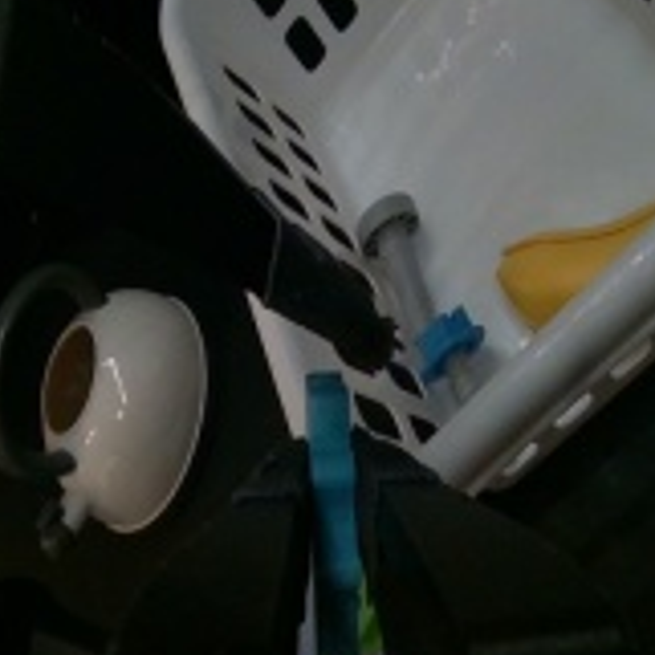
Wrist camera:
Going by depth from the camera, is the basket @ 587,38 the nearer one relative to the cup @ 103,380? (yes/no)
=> Yes.
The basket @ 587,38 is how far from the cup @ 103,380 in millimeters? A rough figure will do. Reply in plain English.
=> distance from the cup @ 103,380 to the basket @ 587,38 is roughly 329 mm
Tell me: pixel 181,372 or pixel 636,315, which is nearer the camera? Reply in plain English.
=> Weighing pixel 181,372 against pixel 636,315 for camera distance, the nearer is pixel 636,315.
